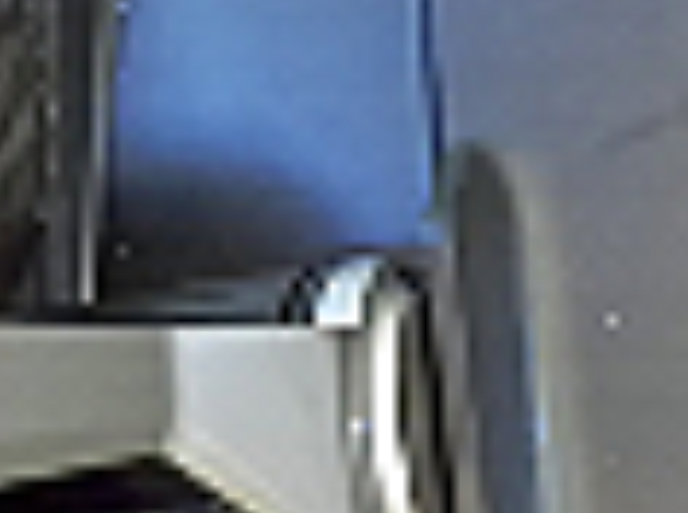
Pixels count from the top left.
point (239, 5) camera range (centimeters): 53
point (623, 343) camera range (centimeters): 39
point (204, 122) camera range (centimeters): 53
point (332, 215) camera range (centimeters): 49
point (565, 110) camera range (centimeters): 41
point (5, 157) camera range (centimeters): 34
